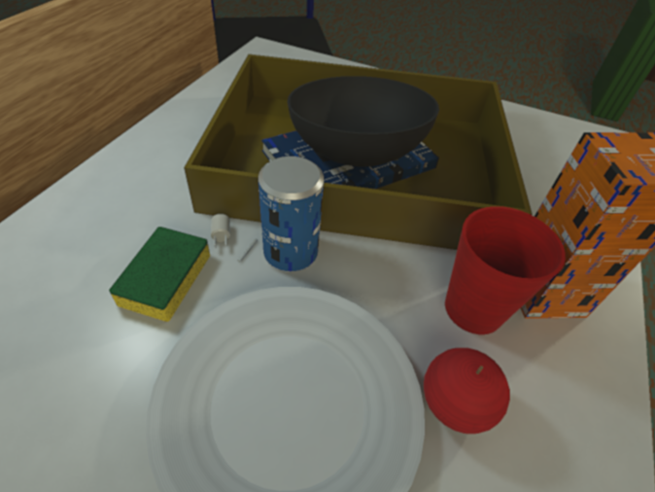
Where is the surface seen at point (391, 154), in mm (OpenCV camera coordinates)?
(78, -113, 529)

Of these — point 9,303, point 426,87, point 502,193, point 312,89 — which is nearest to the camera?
point 9,303

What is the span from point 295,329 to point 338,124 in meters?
0.34

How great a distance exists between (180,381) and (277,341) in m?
0.10

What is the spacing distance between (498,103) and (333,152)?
0.929 ft

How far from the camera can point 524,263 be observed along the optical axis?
0.45 m

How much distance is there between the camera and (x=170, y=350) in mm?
431

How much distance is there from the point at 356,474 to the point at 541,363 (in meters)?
0.22

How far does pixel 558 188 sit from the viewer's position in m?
0.42

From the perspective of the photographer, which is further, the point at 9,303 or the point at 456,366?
the point at 9,303

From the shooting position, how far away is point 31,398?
0.39m

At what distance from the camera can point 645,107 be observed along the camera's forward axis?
90.34 inches

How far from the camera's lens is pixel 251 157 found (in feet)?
2.09

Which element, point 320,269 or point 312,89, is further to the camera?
point 312,89

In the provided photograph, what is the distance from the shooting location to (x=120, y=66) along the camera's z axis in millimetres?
751

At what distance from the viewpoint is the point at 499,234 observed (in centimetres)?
45.2

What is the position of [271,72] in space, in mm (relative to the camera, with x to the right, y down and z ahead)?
(-93, -289, 710)

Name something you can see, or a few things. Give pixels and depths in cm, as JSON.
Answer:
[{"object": "plug", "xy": [220, 228], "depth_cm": 51.1}, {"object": "cup", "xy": [507, 252], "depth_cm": 46.0}, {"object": "can", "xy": [291, 212], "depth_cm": 42.7}, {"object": "plate", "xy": [286, 415], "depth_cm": 39.4}]
